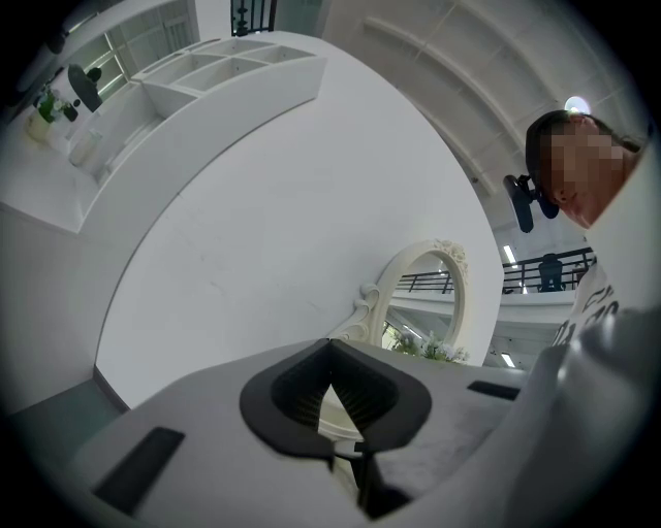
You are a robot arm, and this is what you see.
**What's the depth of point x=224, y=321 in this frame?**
41.6 cm

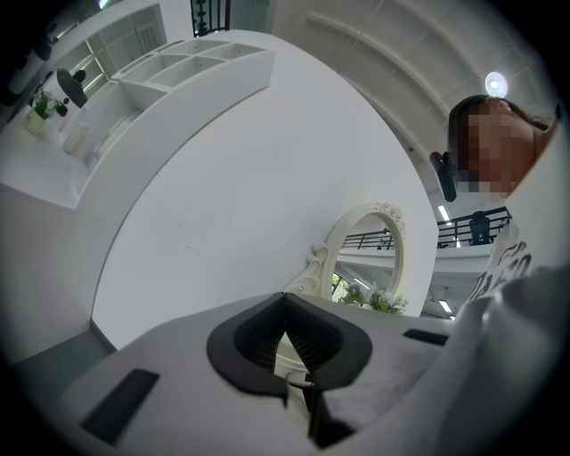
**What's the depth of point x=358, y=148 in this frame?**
69.8 cm

